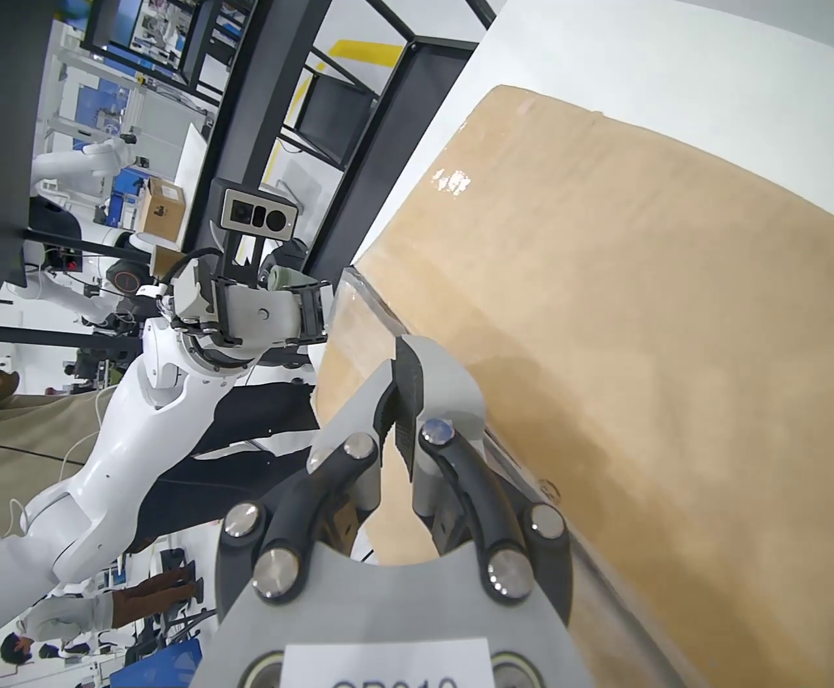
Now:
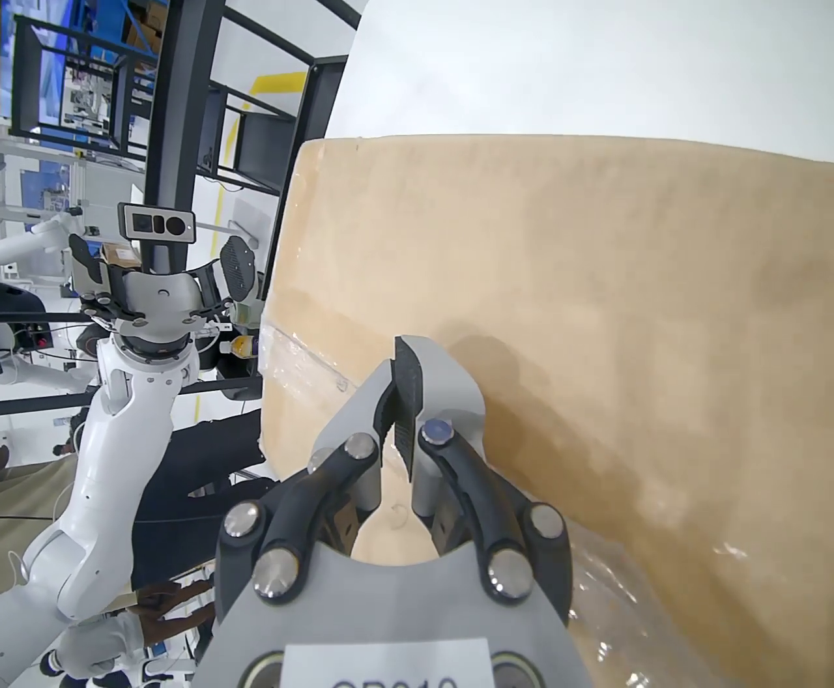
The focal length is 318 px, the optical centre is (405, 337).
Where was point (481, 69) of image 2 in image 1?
[641, 104]
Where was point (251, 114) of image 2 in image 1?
[324, 76]
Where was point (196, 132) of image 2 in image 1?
[287, 93]
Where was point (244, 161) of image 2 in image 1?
[307, 124]
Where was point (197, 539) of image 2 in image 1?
[196, 505]
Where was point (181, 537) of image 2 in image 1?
[181, 500]
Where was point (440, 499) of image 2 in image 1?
on the gripper
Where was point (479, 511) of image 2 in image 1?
on the gripper
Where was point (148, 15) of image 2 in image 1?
out of view
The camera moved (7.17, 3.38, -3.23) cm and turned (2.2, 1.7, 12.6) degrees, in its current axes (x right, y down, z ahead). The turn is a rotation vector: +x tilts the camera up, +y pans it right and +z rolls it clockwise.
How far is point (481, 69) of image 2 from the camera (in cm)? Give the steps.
Same point in image 1: (641, 104)
Lens distortion: too large to triangulate
Depth by eye ~ 29.4 cm
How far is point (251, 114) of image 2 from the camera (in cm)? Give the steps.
Same point in image 1: (324, 76)
Lens distortion: too large to triangulate
Depth by eye ~ 145.4 cm
